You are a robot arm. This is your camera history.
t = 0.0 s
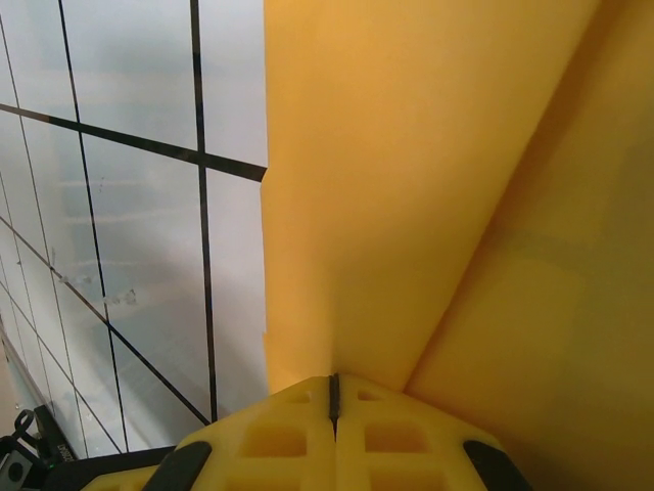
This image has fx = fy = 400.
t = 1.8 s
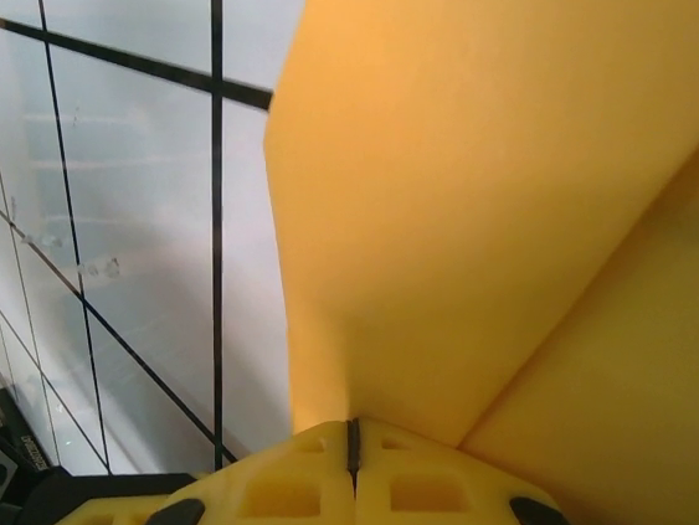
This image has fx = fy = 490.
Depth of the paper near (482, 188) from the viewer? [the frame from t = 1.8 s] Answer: ~62 mm.
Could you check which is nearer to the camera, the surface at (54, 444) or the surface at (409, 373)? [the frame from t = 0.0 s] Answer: The surface at (409, 373).
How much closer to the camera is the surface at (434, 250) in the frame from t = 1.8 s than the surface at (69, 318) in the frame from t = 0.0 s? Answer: 199 mm.
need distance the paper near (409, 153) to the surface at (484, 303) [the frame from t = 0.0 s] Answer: ~28 mm.
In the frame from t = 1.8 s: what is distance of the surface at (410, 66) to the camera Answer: ~64 mm.
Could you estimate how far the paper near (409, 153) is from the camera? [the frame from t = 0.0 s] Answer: ~68 mm.
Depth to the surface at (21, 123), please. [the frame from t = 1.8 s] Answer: ~200 mm.
